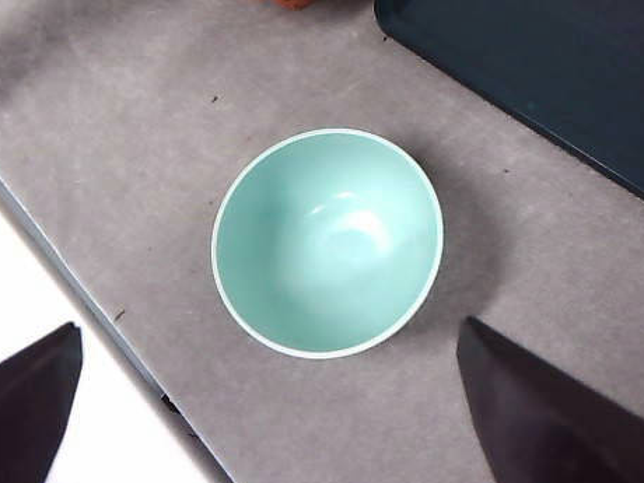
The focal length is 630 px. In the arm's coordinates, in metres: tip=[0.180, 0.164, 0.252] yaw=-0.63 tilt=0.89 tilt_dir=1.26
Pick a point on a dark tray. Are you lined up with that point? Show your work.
Dark tray: at (566, 9)
Spot straight below the gripper: (436, 437)
Offset right in the image ≈ 0.101 m
Offset up in the image ≈ 0.231 m
Image right, in the arm's axes = (cos(yaw), sin(yaw)) = (cos(-0.63), sin(-0.63)) = (0.808, -0.589)
Image up, in the arm's axes = (-sin(yaw), cos(yaw)) = (0.589, 0.808)
Move = offset right · image right + offset up · image up = 0.101 · (0.808, -0.589) + 0.231 · (0.589, 0.808) = (0.218, 0.127) m
Goal = tip + move = (0.180, 0.164) + (0.218, 0.127) = (0.398, 0.291) m
Length of the move = √(0.218² + 0.127²) = 0.252 m
Lined up (within 0.02 m)? 0.252 ≥ 0.02, so no
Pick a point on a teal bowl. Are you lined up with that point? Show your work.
Teal bowl: at (328, 242)
Spot straight below the gripper: (436, 437)
Offset right in the image ≈ -0.049 m
Offset up in the image ≈ 0.106 m
Image right, in the arm's axes = (cos(yaw), sin(yaw)) = (cos(-0.63), sin(-0.63)) = (0.808, -0.589)
Image up, in the arm's axes = (-sin(yaw), cos(yaw)) = (0.589, 0.808)
Move = offset right · image right + offset up · image up = -0.049 · (0.808, -0.589) + 0.106 · (0.589, 0.808) = (0.023, 0.115) m
Goal = tip + move = (0.180, 0.164) + (0.023, 0.115) = (0.203, 0.279) m
Length of the move = √(0.023² + 0.115²) = 0.117 m
Lined up (within 0.02 m)? 0.117 ≥ 0.02, so no
